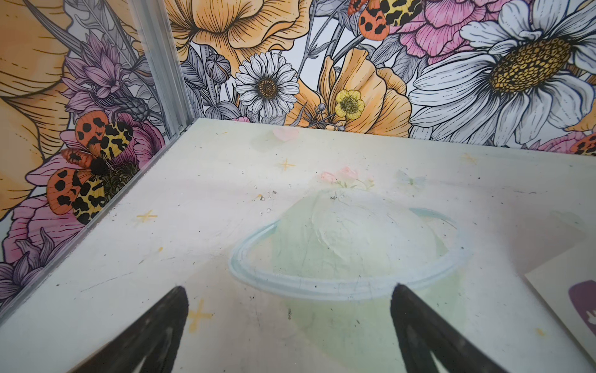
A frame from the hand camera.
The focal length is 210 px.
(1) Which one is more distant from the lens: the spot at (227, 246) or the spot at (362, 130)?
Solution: spot at (362, 130)
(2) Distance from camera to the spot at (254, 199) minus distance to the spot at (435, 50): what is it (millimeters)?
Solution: -71
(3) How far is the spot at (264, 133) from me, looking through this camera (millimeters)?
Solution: 406
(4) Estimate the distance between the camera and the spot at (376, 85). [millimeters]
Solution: 393
